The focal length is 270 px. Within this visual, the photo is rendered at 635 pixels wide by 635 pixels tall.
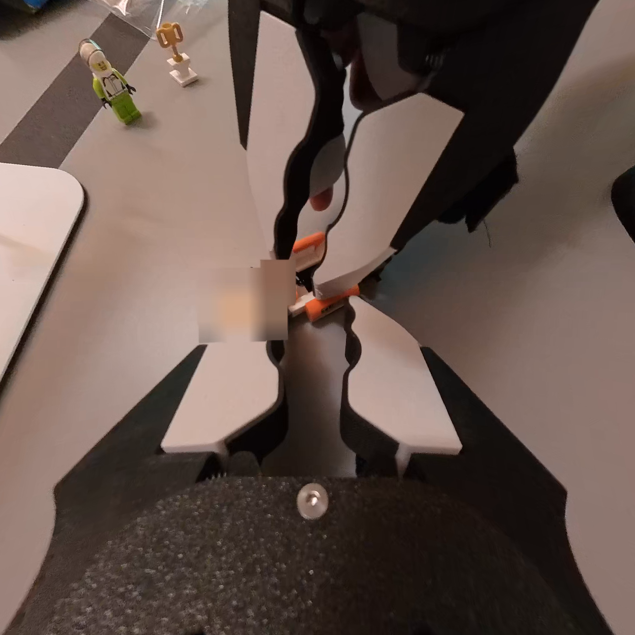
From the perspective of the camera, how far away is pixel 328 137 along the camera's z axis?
0.100 metres

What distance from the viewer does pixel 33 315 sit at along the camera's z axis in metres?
0.152

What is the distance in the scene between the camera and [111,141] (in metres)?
0.196

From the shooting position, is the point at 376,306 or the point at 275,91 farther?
the point at 376,306

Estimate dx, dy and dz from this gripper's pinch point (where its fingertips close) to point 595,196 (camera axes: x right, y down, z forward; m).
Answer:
(0.212, -0.083, 0.059)

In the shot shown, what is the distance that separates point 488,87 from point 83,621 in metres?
0.121

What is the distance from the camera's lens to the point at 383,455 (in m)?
0.066

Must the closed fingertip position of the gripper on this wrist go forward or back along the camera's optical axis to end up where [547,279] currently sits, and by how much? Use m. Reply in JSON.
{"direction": "forward", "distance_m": 0.034}

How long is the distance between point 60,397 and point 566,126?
16.15 inches

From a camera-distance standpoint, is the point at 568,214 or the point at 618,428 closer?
the point at 618,428

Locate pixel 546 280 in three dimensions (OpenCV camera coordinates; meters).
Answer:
(0.152, -0.025, 0.177)

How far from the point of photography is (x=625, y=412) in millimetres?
151

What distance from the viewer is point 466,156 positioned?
0.230 feet

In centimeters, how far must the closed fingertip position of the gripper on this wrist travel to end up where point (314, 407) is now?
5.8

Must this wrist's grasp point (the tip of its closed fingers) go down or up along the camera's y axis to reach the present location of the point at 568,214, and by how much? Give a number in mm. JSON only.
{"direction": "up", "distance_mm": 66}

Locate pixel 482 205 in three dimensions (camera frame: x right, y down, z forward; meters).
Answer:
(0.059, -0.040, 0.095)

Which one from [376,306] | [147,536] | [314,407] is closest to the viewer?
[147,536]

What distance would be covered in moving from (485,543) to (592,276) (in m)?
0.218

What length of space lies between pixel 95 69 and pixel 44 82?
3.50 inches

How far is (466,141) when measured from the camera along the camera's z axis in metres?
0.069

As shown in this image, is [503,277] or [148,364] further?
[503,277]

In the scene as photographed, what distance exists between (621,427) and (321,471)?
0.169 m

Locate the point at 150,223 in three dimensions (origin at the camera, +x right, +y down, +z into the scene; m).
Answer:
(-0.110, -0.062, 0.176)

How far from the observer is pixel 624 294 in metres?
0.176

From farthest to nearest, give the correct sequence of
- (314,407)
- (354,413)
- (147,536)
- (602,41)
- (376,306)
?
1. (602,41)
2. (376,306)
3. (314,407)
4. (354,413)
5. (147,536)

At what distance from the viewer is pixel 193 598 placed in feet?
0.125

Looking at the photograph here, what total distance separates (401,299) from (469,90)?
0.114m
